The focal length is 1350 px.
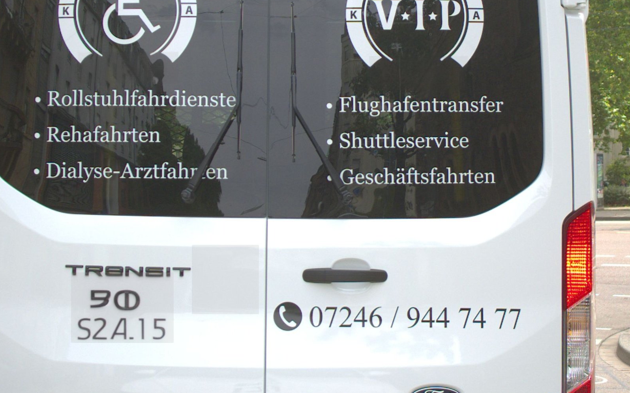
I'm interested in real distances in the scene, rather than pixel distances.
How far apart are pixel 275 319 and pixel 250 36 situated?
2.60 ft

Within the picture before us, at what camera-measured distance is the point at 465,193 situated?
380cm

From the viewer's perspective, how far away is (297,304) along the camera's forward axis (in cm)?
379

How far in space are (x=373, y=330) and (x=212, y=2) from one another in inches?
41.2

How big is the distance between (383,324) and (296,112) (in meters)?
0.63

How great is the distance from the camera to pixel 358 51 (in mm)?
3841

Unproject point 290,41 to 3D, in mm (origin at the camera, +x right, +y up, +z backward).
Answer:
(-68, 427, -3744)

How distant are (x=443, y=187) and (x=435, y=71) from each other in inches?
14.1

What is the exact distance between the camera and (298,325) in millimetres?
3708

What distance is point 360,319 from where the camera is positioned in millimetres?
3789

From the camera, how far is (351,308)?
3.75m

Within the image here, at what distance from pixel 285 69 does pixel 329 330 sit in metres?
0.73

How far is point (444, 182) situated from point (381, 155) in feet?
0.66

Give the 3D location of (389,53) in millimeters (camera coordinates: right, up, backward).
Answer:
(210, 402, -3831)

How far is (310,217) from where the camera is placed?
3.80 m

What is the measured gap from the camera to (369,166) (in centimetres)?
382

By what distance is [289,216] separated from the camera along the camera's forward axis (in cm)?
379

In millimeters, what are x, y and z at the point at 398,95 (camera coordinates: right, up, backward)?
(234, 281, -3791)
